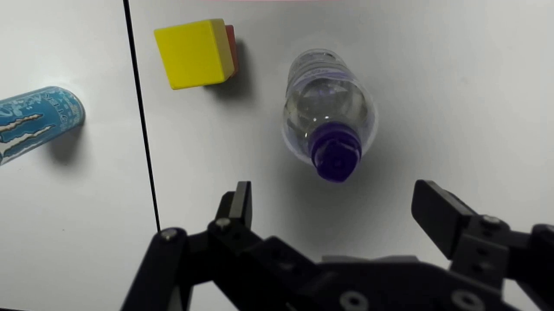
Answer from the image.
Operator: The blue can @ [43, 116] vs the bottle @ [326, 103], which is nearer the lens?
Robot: The bottle
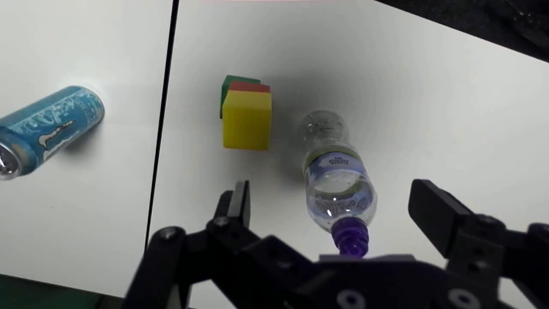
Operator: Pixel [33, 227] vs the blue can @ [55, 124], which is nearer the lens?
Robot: The blue can @ [55, 124]
